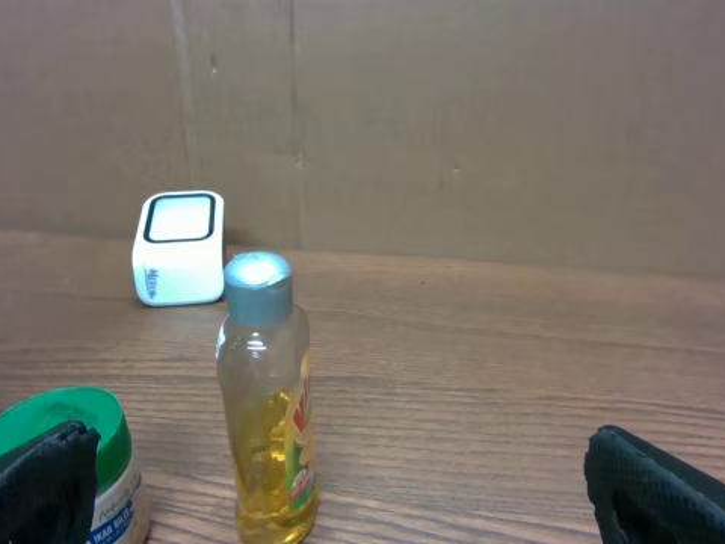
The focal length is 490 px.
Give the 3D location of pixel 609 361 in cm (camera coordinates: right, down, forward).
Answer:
(21.9, 8.0, 43.7)

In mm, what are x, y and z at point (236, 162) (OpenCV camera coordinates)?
(-161, -140, 621)

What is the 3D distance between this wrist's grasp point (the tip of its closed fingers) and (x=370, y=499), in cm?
23.2

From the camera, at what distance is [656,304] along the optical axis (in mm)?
534

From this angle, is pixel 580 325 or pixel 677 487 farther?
pixel 580 325

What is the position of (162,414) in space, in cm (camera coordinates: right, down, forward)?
(-15.0, 10.7, 36.4)

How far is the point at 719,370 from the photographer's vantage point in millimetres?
426

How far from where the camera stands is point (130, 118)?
0.62 meters

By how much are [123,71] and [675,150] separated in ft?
2.14

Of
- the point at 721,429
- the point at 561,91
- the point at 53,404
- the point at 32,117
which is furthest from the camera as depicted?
the point at 32,117

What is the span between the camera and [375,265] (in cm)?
61.2

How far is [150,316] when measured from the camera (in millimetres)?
493

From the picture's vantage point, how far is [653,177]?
554 millimetres

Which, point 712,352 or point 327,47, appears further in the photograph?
point 327,47

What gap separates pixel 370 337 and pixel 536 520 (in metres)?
0.22

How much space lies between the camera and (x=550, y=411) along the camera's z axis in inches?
14.80

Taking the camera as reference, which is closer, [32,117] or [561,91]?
[561,91]

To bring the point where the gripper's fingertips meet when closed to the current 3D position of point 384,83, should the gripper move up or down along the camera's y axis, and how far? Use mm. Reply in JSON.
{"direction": "up", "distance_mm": 248}

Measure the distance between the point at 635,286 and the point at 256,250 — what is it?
474mm

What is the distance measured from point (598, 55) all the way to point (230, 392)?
1.658ft

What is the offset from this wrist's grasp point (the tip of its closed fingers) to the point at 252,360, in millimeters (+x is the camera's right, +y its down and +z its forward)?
(-49, 6, 130)

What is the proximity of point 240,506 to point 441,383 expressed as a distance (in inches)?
7.67

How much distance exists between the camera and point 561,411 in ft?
1.23

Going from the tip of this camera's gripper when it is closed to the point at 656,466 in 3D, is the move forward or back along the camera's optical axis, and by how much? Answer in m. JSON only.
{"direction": "back", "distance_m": 0.019}

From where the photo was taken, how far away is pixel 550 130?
550 millimetres

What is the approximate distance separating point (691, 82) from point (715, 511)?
0.58 m

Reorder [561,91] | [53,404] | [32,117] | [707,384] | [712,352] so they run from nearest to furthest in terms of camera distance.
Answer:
[53,404], [707,384], [712,352], [561,91], [32,117]
